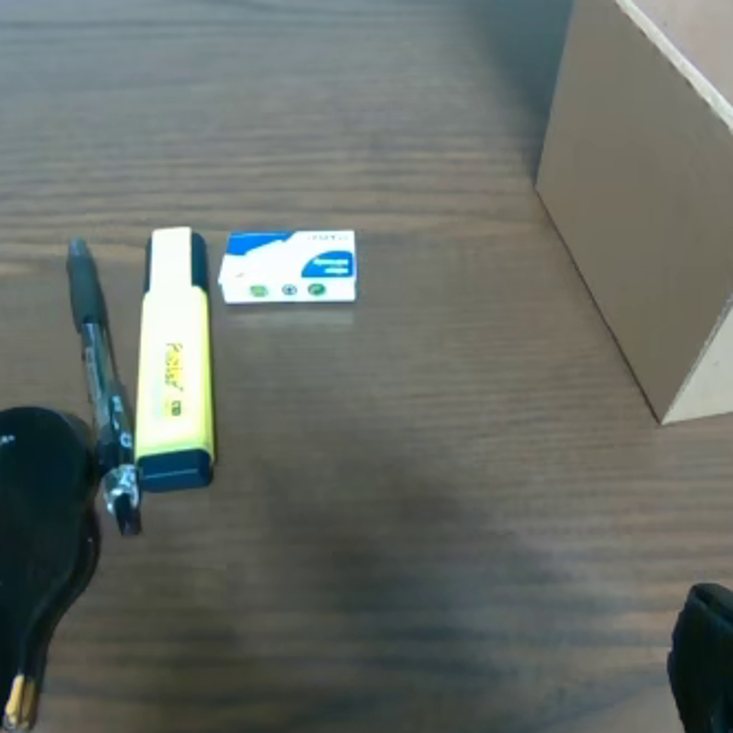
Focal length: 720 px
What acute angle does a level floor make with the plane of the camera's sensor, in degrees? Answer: 38°
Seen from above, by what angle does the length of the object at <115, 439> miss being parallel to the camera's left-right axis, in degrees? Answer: 69°
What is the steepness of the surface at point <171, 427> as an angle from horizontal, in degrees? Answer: 4°
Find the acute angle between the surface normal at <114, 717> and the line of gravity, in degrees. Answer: 0°
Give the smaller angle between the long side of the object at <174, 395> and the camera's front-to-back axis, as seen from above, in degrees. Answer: 9°
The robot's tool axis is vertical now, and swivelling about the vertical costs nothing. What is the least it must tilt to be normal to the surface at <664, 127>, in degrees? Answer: 89°
